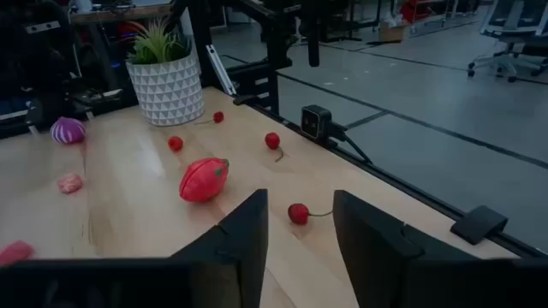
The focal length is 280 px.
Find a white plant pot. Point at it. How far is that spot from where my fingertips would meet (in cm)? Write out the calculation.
Where the fingertips would meet: pixel (301, 205), depth ≈ 11.0 cm
White plant pot: pixel (166, 81), depth ≈ 52.4 cm
Forward = object depth - fingertip depth = 52.4 - 11.0 = 41.4 cm
Right of the fingertips ≈ -21.8 cm
Down from the fingertips ≈ -16.1 cm
Distance = √(forward² + right² + down²) = √(41.4² + (-21.8)² + (-16.1)²) = 49.5 cm
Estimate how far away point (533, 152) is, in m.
1.761
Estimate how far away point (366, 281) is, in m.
0.078
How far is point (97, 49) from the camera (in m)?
2.494
